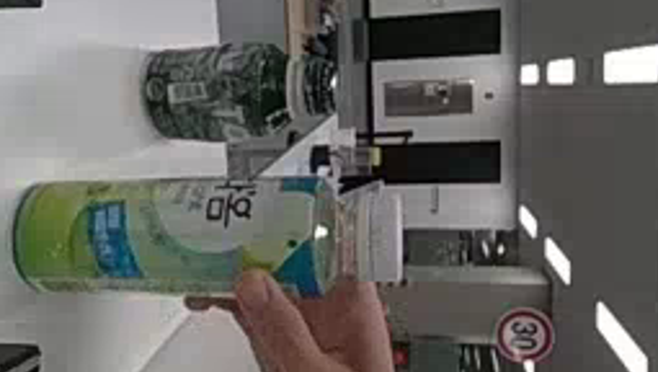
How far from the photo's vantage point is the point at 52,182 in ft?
0.973

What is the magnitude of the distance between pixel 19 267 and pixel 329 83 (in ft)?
0.683

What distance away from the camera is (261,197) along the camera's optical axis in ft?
0.837

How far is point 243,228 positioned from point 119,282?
0.073 meters

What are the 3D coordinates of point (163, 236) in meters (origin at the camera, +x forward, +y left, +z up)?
(0.254, 0.076, -0.023)

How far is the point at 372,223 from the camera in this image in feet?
0.866

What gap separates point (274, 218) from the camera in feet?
0.819

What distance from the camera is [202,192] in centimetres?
25.9

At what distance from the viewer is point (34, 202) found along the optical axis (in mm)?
272

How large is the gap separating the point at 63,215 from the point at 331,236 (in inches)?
5.16

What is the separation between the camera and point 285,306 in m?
0.243

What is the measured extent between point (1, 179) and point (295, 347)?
0.541 ft

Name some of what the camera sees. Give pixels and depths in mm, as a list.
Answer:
- white-capped bottle (174, 236): 254 mm

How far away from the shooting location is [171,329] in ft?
1.489

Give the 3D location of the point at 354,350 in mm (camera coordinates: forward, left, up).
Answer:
(275, -12, -80)
